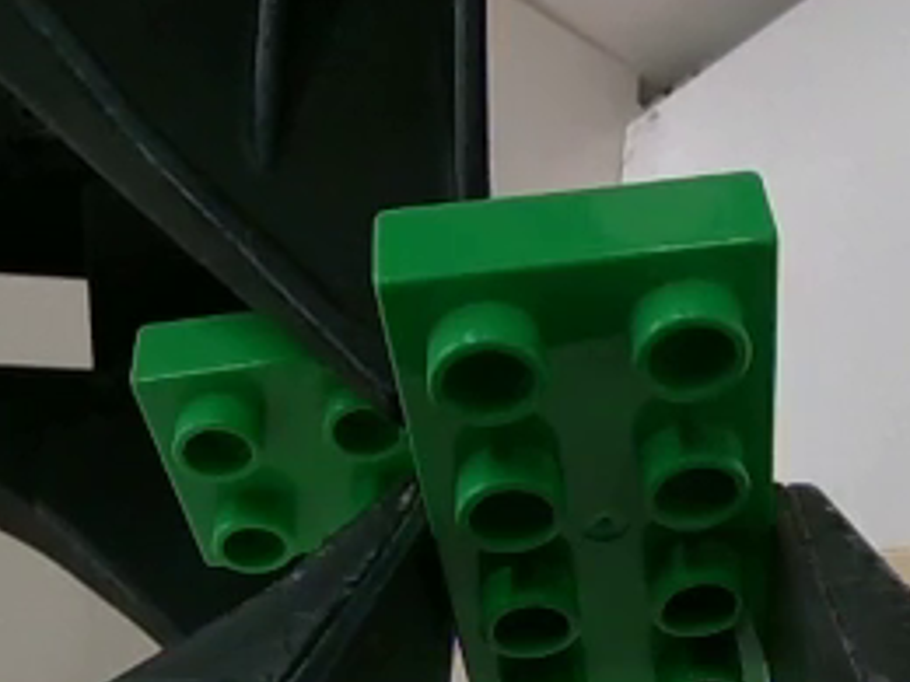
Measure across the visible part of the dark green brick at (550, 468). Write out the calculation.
Physical size: about 3.1 cm
Edge pixels: (421, 483), (773, 443)
Size in pixels = sqrt((773 - 421)^2 + (483 - 443)^2) = 354 px
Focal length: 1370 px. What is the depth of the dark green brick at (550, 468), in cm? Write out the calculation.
Depth = focal length * physical size / size in pixels = 1370 * 3.1 / 354 = 12.0 cm
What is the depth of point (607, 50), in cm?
101.1
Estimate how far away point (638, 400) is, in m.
0.116
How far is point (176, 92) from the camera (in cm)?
15.0
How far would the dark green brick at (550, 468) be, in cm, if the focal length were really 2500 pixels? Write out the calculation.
Depth = focal length * physical size / size in pixels = 2500 * 3.1 / 354 = 21.9 cm
